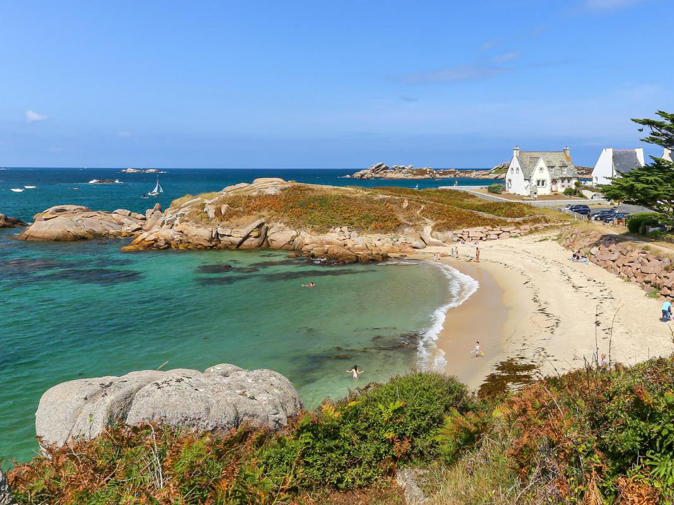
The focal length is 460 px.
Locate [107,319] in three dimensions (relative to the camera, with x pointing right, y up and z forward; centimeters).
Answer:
(-1328, -387, 2712)

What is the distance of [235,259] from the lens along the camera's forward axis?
45582mm

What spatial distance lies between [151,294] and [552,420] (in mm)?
30141

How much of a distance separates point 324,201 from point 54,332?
38.3 metres

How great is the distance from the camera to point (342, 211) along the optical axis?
5660 centimetres

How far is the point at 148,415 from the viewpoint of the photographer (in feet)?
34.1

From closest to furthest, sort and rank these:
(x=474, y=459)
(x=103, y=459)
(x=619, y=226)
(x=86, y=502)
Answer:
(x=86, y=502)
(x=103, y=459)
(x=474, y=459)
(x=619, y=226)

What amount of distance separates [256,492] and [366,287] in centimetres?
2705

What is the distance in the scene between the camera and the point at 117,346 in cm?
2285

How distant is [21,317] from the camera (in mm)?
27330

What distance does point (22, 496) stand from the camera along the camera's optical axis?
20.2 ft

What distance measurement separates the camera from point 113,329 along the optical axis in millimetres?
25293

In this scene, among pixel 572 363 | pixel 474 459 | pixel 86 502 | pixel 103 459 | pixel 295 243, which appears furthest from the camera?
pixel 295 243

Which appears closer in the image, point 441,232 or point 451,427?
point 451,427

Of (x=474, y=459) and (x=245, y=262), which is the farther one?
(x=245, y=262)

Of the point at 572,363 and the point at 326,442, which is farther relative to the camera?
the point at 572,363

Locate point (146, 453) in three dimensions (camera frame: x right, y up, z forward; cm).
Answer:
(-304, -321, 744)

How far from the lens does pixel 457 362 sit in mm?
20278

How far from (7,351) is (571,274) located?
34.9 meters

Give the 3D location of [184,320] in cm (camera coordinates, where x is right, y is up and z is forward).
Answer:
(-876, -394, 2673)

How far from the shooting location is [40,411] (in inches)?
476

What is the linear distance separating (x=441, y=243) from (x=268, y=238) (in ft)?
63.7

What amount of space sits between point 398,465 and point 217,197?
55168mm
